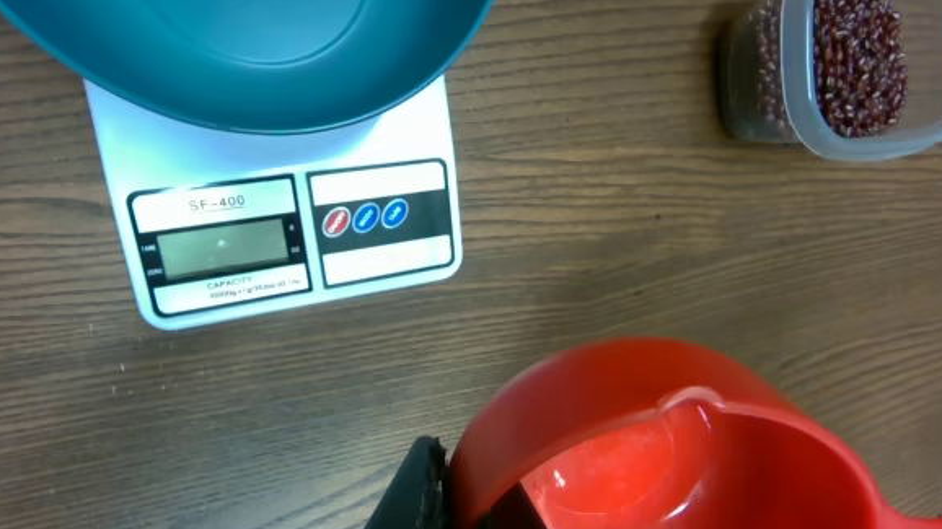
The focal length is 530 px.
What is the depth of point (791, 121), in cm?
28.9
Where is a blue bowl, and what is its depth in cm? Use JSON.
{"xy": [259, 59], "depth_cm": 21.6}
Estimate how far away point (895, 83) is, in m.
0.347
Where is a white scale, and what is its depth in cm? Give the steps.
Location: (274, 222)
Edges: (113, 208), (454, 166)
Apparent size = √((454 − 113)² + (208 − 166)²) = 344 px
Real size ≈ 15.0 cm
Distance from the camera = focal length × real size / apparent size = 530 × 15.0 / 344 = 23.1 cm
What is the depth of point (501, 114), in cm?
29.6
